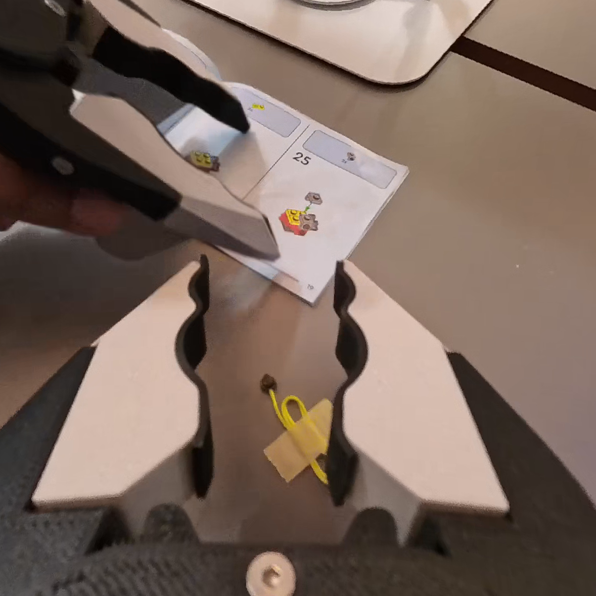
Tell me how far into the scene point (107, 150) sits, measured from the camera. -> 12.1 centimeters
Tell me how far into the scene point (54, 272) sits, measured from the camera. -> 19.4 centimeters
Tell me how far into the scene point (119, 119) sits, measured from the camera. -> 12.9 centimeters
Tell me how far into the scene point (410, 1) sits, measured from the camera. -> 30.3 centimeters
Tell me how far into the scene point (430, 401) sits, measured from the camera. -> 8.1 centimeters
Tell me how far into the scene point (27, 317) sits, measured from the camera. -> 18.3 centimeters
